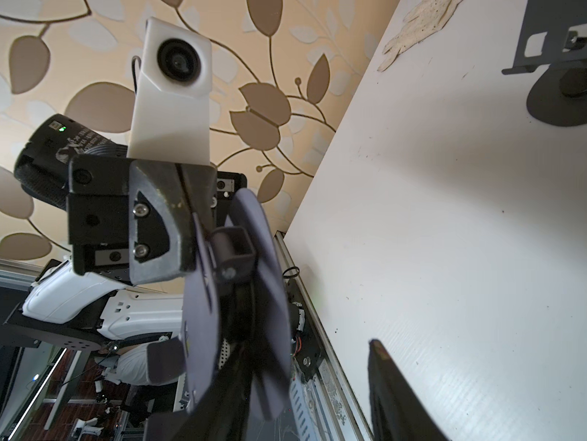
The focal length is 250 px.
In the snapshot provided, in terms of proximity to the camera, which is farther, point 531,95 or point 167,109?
point 531,95

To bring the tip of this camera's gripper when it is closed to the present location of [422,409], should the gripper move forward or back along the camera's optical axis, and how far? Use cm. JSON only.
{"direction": "back", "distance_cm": 3.2}

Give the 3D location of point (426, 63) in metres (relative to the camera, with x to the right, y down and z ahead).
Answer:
(0.233, -0.257, 0.414)

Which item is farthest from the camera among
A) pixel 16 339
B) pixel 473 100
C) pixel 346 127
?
pixel 346 127

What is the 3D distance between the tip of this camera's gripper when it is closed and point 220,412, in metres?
0.037

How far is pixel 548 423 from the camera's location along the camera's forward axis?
0.570 ft

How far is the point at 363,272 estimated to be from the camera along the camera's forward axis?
39.4 centimetres

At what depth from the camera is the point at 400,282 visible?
1.064ft

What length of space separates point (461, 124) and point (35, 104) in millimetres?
792

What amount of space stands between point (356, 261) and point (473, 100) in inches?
10.64

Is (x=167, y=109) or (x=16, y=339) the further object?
(x=16, y=339)

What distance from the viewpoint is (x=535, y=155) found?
0.228m

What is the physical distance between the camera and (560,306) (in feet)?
0.604

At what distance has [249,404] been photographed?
3.80 inches

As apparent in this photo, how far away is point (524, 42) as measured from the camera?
202 millimetres

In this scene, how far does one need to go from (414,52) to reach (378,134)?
0.156 metres

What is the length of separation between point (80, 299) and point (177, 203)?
1.036 feet

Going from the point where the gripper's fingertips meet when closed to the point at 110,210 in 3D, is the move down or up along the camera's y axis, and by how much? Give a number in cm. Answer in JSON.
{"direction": "up", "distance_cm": 5.5}

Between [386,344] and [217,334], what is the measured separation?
0.295 metres

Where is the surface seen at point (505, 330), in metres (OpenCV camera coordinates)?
(0.190, 0.091, 0.210)

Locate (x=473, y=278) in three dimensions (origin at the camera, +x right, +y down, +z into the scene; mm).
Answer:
(188, 56, 246)

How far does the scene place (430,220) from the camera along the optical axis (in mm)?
313

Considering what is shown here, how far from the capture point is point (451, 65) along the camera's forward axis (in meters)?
0.362

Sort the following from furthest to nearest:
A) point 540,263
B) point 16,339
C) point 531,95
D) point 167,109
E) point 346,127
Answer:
point 346,127 → point 16,339 → point 531,95 → point 540,263 → point 167,109

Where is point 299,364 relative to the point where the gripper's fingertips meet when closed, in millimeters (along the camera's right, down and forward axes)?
(6, 188, 346)

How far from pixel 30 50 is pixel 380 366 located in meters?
0.770

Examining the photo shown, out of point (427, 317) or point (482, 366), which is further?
point (427, 317)
